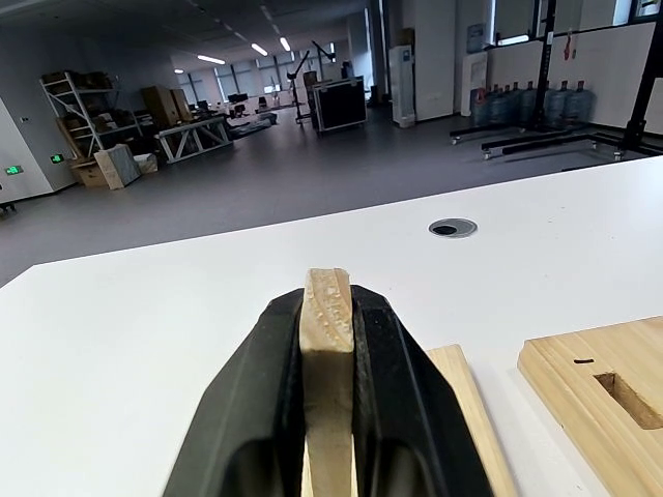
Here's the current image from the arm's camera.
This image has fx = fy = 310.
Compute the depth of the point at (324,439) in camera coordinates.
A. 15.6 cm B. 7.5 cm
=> B.
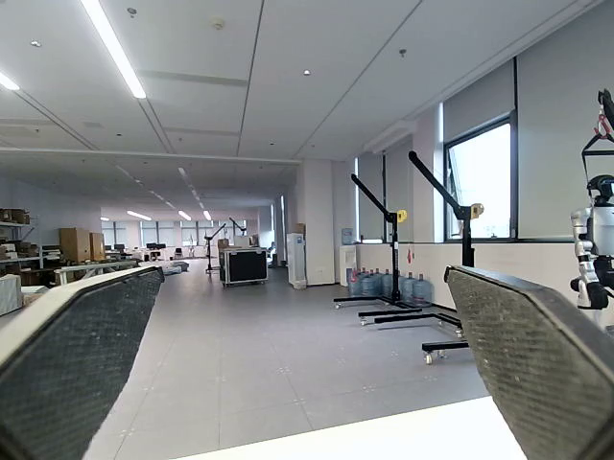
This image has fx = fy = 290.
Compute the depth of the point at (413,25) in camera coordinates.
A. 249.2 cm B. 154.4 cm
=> A.
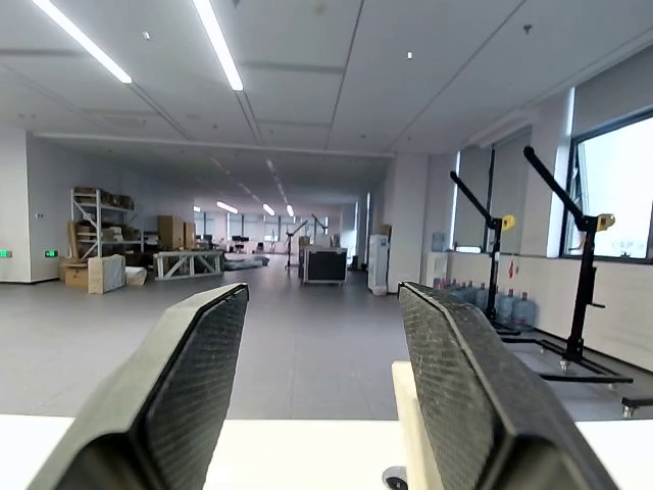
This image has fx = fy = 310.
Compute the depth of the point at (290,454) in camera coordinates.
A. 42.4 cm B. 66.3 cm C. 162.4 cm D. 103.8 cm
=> A.
